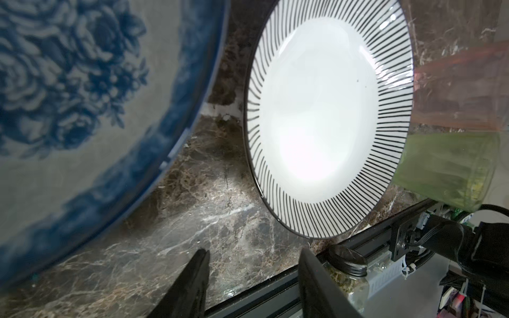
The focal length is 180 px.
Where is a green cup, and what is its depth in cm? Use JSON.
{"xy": [448, 163], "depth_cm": 19.6}
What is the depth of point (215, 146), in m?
0.139
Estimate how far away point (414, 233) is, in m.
0.320
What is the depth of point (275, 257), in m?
0.191
